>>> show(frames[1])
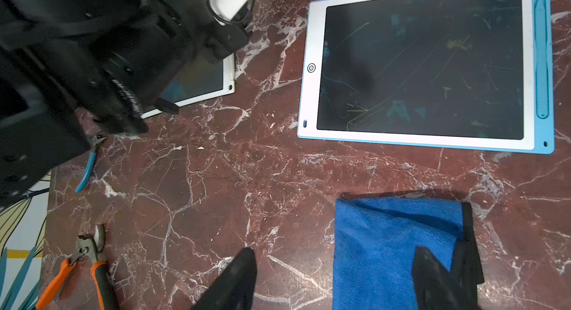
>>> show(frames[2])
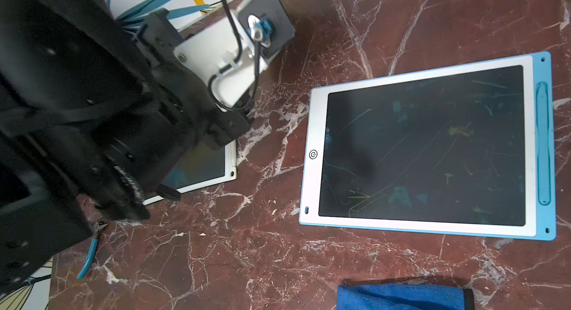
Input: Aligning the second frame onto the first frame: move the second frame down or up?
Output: Up
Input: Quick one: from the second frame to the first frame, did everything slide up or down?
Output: Up
